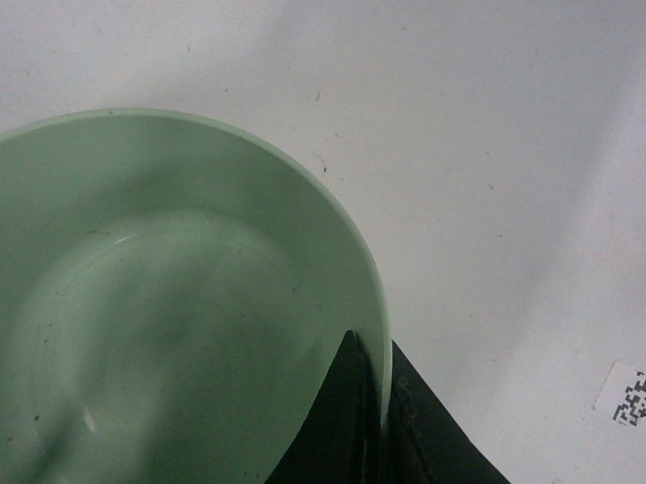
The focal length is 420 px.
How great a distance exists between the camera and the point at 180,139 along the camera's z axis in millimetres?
98

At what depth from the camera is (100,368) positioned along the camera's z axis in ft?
0.399

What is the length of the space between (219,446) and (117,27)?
5.25 inches

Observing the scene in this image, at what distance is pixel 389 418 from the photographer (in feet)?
0.251

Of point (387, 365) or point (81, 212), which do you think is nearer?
point (387, 365)

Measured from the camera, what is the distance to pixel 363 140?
139 millimetres

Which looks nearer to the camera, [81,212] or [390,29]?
[81,212]

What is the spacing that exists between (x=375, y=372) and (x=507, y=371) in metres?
0.072

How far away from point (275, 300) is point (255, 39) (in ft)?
0.284

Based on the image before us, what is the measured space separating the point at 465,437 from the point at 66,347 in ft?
0.361

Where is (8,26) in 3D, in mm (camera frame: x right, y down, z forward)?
(-96, -66, 131)

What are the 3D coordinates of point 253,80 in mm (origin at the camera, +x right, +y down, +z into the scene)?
(-23, -53, 139)

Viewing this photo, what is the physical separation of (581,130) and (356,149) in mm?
81

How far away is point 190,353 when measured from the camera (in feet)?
0.405

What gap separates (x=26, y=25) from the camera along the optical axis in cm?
13.2

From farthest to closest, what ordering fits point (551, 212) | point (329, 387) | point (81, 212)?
point (551, 212) → point (81, 212) → point (329, 387)

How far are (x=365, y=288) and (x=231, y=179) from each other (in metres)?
0.045

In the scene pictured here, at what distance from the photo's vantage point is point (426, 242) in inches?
5.36

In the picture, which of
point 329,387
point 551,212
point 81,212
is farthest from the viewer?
point 551,212

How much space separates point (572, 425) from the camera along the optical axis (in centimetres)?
13.3

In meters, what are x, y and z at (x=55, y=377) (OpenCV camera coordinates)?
(-0.076, 0.039, 0.119)

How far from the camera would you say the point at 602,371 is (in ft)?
0.445
